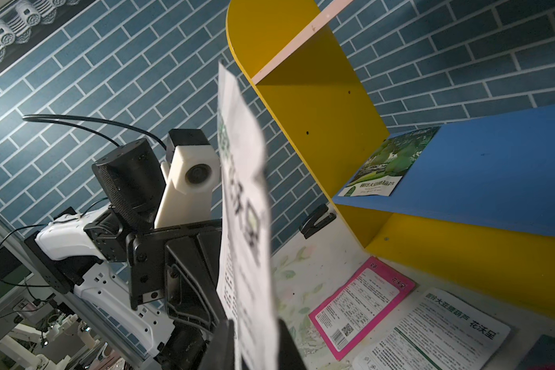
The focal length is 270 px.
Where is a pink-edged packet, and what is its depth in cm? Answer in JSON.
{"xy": [350, 313], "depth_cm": 48.0}
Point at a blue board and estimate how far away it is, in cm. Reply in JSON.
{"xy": [525, 170], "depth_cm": 30.2}
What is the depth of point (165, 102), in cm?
76.5
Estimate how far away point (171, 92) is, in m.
0.766
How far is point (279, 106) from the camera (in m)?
0.501
